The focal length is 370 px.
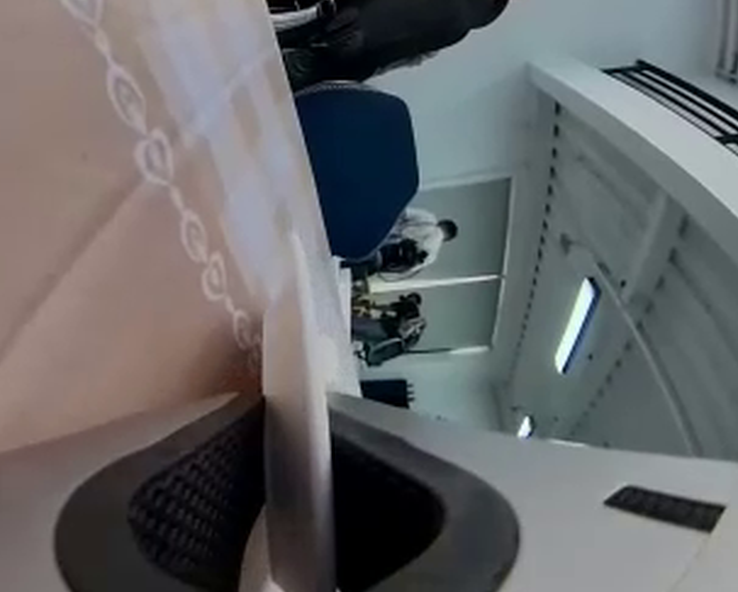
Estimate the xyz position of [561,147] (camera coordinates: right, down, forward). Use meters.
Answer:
(1.947, -1.347, 3.392)

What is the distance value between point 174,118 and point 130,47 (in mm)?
28

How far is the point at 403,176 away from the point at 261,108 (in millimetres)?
753

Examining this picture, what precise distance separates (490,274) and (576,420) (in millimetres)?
2012

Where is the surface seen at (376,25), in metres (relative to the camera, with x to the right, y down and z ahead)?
(0.055, -0.691, 0.807)

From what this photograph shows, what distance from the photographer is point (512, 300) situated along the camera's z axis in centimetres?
513.3

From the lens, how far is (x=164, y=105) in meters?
0.092

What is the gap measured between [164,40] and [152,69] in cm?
1.7

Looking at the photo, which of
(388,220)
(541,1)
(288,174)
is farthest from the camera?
(541,1)

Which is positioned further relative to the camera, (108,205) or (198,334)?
(198,334)

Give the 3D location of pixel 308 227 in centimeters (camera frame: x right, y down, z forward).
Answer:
(-4.5, -5.1, 27.3)

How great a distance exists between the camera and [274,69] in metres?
0.202

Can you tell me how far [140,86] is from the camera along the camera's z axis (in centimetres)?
7.9

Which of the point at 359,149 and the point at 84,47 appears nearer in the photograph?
the point at 84,47

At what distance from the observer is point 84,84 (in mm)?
59

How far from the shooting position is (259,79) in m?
0.176

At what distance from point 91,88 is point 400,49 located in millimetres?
872

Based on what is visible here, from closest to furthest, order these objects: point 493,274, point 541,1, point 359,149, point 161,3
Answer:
point 161,3 → point 359,149 → point 541,1 → point 493,274

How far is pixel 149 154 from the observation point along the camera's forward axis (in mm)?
86

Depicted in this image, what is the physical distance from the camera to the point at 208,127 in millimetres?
121

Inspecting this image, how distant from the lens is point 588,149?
2932 mm

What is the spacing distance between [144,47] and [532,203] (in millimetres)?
4529

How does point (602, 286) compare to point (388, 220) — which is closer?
point (388, 220)
